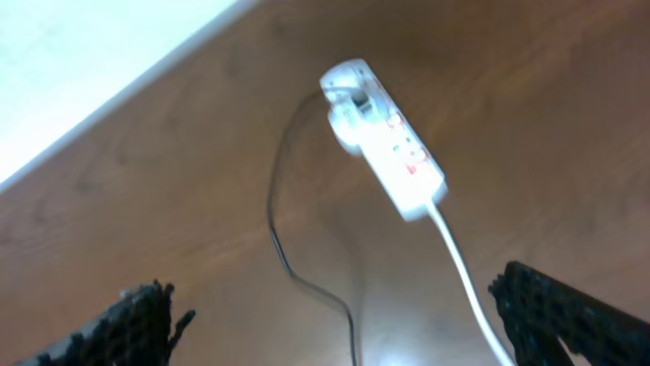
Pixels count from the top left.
(1) Does the spot at [143, 225] or the spot at [426, 307] sit farther from the camera? Tell me briefly.
Solution: The spot at [143, 225] is the more distant one.
(2) What's the camera depth reading for the spot at [418, 285] in millimetres? Tell me briefly.
Solution: 404 mm from the camera.
(3) What's the camera depth reading for the spot at [538, 311] in millimetres? Tell me briefly.
Solution: Maybe 76 mm.
(4) Say whether the spot at [553, 286] sits closer to the lens than the spot at [134, 59] does. (yes/no)
Solution: Yes.
(5) Distance of the spot at [574, 55] from camera < 900 mm? (yes/no)
Solution: Yes.
(6) If you stretched a string from the spot at [553, 286] straight to the spot at [418, 285], how long would it be in millimetres? Tell me briefly.
Solution: Roughly 349 mm.
(7) How far are the spot at [574, 55] and the spot at [134, 59] from each other in millimetres? Tell me briefly.
Solution: About 621 mm.
